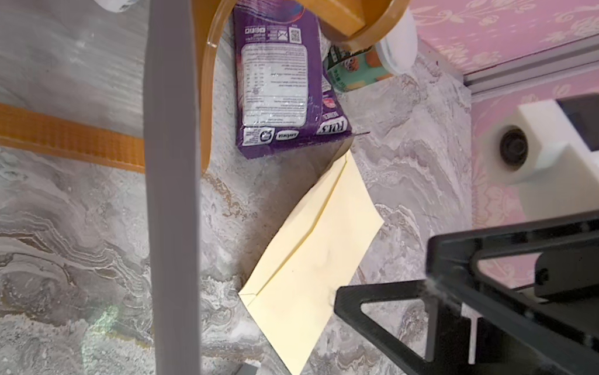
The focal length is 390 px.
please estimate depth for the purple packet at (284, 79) approximately 0.353 m
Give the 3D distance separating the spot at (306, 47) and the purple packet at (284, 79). approximately 0.035 m
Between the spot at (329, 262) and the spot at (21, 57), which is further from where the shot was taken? the spot at (329, 262)
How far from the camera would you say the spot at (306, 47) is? approximately 0.366 m
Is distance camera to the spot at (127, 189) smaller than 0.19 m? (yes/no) no
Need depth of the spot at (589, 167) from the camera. approximately 0.221 m
